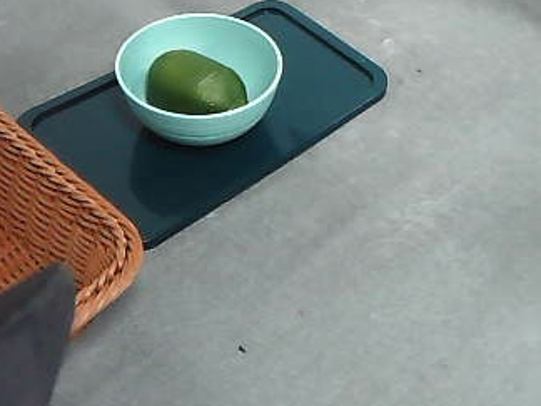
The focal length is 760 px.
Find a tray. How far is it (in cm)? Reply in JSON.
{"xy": [164, 184], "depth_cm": 55.0}
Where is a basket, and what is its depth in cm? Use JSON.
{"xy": [15, 214], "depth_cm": 49.4}
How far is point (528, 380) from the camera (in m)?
0.463
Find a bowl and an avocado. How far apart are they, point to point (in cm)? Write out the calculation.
Bowl: at (227, 39), depth ≈ 60.9 cm
Avocado: at (191, 81), depth ≈ 56.4 cm
Gap in the image plane ≈ 4.0 cm
Depth gap = 60.9 − 56.4 = 4.5 cm
Distance = √(gap in the image plane² + depth gap²) = √(4.0² + 4.5²) = 6.0 cm
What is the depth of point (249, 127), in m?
0.580
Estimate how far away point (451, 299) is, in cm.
50.0
